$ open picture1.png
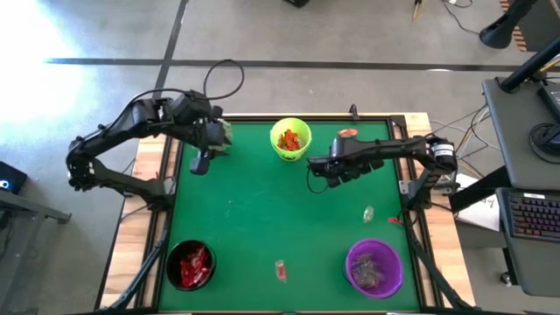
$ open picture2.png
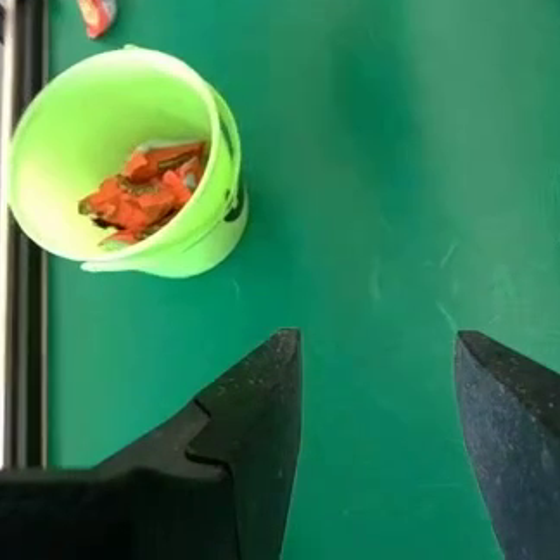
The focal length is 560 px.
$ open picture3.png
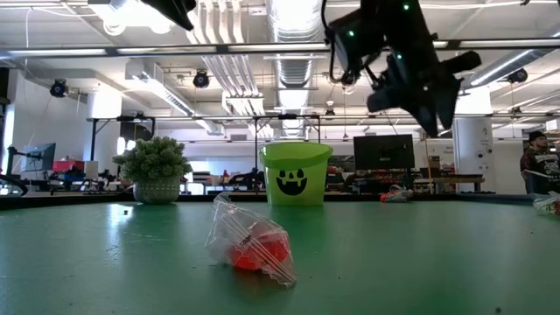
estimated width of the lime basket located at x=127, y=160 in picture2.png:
155 mm
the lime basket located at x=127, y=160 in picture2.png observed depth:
441 mm
